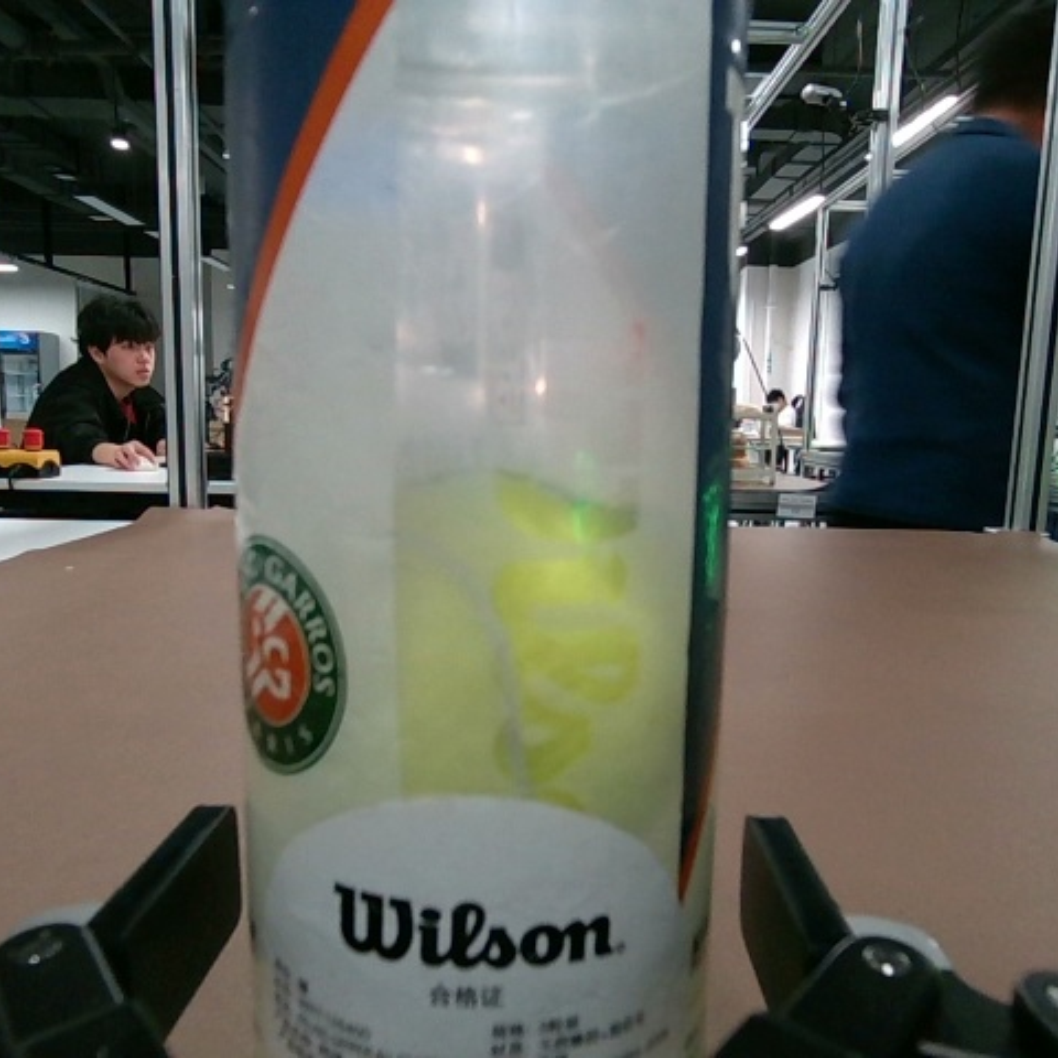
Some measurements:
The z-distance from the camera to the ball is 100 millimeters.
From the viewpoint of this photo, the tube is 96 millimeters away.
The true width of the ball is 36 millimeters.
